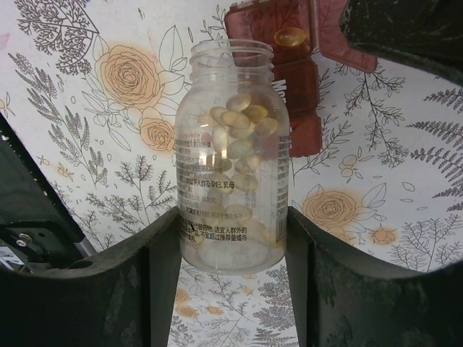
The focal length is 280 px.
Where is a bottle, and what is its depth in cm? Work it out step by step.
Position in the image: (232, 121)
Opposite edges: (232, 40), (232, 274)
Size in the image = 274 − 40 = 234 px
True size ≈ 9.2 cm
Depth = focal length × true size ÷ size in the image = 280 × 9.2 ÷ 234 = 11.0 cm
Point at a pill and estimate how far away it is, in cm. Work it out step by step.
Position in the image: (239, 101)
Opposite edges: (227, 108), (250, 96)
Size in the image = √((250 − 227)² + (108 − 96)²) = 26 px
True size ≈ 1.0 cm
Depth = focal length × true size ÷ size in the image = 280 × 1.0 ÷ 26 = 10.8 cm
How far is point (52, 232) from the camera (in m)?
0.27
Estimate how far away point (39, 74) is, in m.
0.18
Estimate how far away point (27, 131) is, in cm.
21.0
